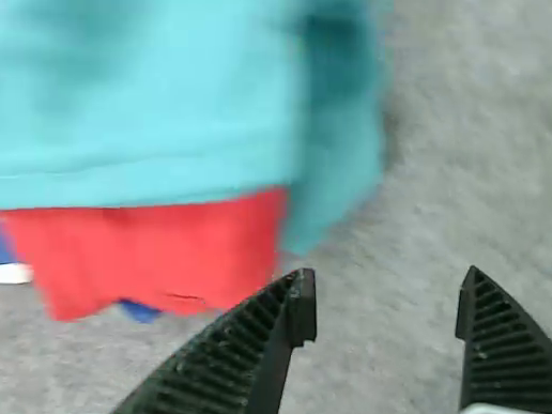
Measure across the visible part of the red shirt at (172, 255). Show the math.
Real span ≈ 8.3 cm
Opposite edges: (31, 267), (274, 247)
Apparent span = √((274 - 31)² + (267 - 247)²) = 244 px
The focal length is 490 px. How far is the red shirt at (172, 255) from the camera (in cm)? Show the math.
Distance = focal length × real span / apparent span = 490 × 8.3 / 244 = 16.7 cm
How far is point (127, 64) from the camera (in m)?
0.13
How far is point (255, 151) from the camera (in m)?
0.12
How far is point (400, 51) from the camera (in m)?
0.23
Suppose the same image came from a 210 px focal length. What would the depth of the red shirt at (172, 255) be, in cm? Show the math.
Distance = focal length × real span / apparent span = 210 × 8.3 / 244 = 7.1 cm
